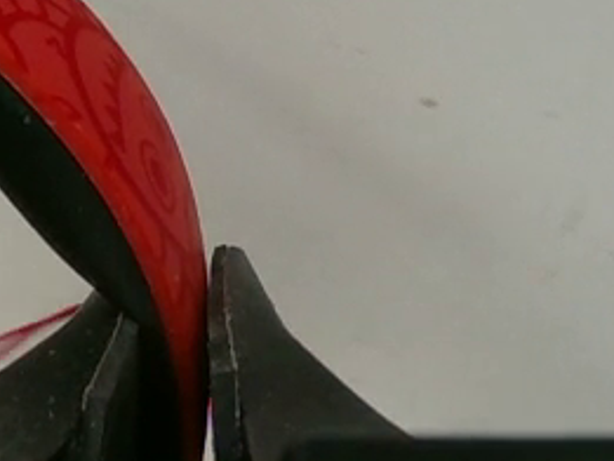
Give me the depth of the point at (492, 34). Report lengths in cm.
around 60.6cm
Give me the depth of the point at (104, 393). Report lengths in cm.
around 9.2cm
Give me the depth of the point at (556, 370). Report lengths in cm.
around 53.3cm
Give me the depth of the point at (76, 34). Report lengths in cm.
around 10.8cm
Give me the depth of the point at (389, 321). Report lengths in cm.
around 54.5cm
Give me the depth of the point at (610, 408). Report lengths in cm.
around 52.5cm
